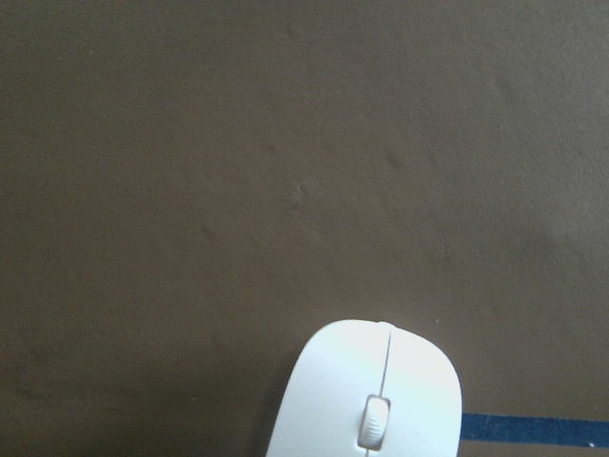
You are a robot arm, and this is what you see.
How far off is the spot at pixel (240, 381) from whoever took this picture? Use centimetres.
around 15.4 cm
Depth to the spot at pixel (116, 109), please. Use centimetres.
around 14.8 cm
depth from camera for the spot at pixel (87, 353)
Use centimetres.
around 15.4 cm
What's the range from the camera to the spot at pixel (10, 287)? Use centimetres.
around 15.2 cm
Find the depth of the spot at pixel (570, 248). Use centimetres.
around 15.1 cm
